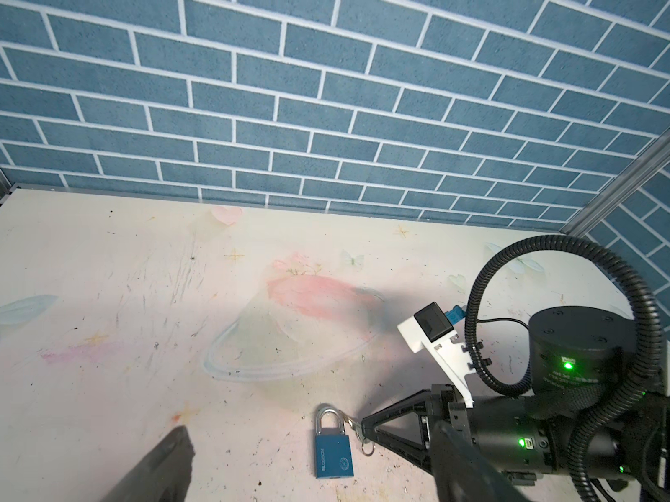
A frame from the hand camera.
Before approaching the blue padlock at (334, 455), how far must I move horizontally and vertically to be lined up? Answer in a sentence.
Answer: That's 2.9 cm to the right and 19.1 cm down.
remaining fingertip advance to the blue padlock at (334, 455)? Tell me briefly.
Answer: Approximately 11.5 cm.
